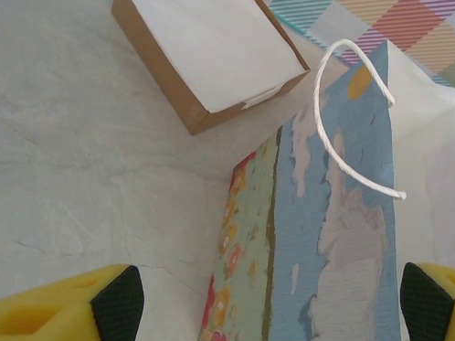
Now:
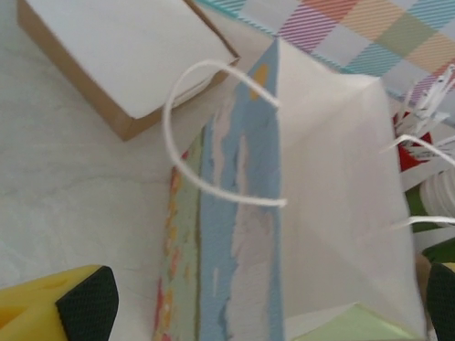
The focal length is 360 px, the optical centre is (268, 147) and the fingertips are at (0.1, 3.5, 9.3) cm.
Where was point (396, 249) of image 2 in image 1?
out of view
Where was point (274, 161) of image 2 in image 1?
[383, 155]
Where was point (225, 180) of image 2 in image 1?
[310, 177]
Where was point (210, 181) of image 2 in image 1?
[289, 178]
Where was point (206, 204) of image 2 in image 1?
[284, 201]
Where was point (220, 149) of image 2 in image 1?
[304, 147]
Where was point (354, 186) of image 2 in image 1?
[443, 202]
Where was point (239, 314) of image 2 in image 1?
[330, 311]
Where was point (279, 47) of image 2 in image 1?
[387, 47]
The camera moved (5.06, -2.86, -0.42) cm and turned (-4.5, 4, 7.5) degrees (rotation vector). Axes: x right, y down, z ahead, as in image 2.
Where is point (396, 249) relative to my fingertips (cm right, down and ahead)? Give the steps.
Same point in image 1: out of view, so can't triangulate
Estimated depth ≈ 26.1 cm
Right of the camera = (x - centre x) × depth / focal length = (396 - 268) × 26.1 / 360 = 9.3 cm
Down from the camera = (y - centre y) × depth / focal length = (249 - 147) × 26.1 / 360 = 7.4 cm
From the fingertips = (right, down, depth) - fingertips = (9.3, 7.4, 26.1) - (0.1, 3.5, 9.3) = (9.2, 3.9, 16.8) cm
Between the fingers? no
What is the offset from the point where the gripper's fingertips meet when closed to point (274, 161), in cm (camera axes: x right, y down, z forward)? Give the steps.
Same point in image 1: (383, 155)
Lens distortion: small
With the camera's turn undone = (383, 155) rotated by (4.5, -4, -7.5) degrees = (354, 114)
Disparity in x = 354 - 274 = 80 px
Pixels from centre = 354 - 268 = 86 px
Depth = (focal length × move right - pixels from centre × move ahead) / disparity = (360 × 5.06 - 86 × (-0.42)) / 80 = (1821.6 - (-36.12)) / 80 = 1857.72 / 80 = 23.2 cm
Right of the camera = (x - centre x) × depth / focal length = (274 - 268) × 23.2 / 360 = 0.4 cm
Down from the camera = (y - centre y) × depth / focal length = (161 - 147) × 23.2 / 360 = 0.9 cm
From the fingertips = (right, down, depth) - fingertips = (0.4, 0.9, 23.2) - (0.1, 3.5, 9.3) = (0.3, -2.6, 13.9) cm
Between the fingers? no
